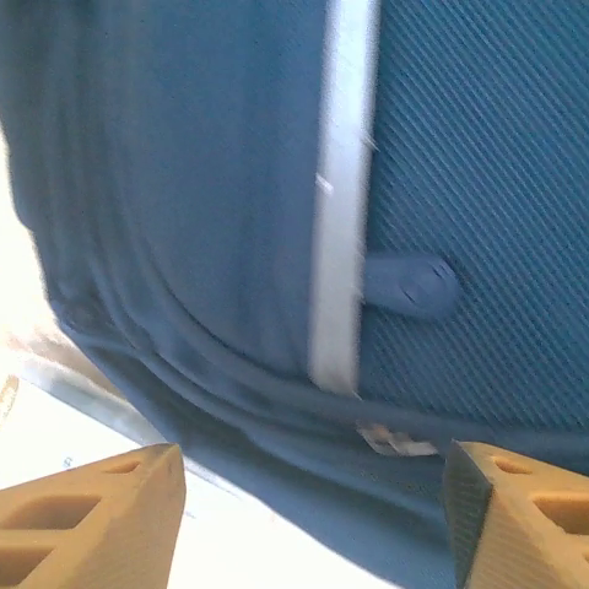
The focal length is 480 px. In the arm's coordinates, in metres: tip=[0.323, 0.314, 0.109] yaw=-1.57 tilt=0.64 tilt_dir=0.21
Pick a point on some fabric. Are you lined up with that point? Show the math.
Fabric: at (513, 147)
Where the gripper would land if it went straight down: (334, 444)
Gap right in the image ≈ 0.042 m
Gap up in the image ≈ 0.065 m
Image right, in the arm's axes = (cos(yaw), sin(yaw)) = (cos(-1.57), sin(-1.57)) = (0.001, -1.000)
Image up, in the arm's axes = (-sin(yaw), cos(yaw)) = (1.000, 0.001)
Move = gap right · image right + gap up · image up = 0.042 · (0.001, -1.000) + 0.065 · (1.000, 0.001) = (0.065, -0.042) m
New position = tip + move = (0.323, 0.314) + (0.065, -0.042) = (0.388, 0.272) m
Length of the move = √(0.065² + (-0.042)²) = 0.077 m
Lined up (within 0.02 m)? 0.077 ≥ 0.02, so no
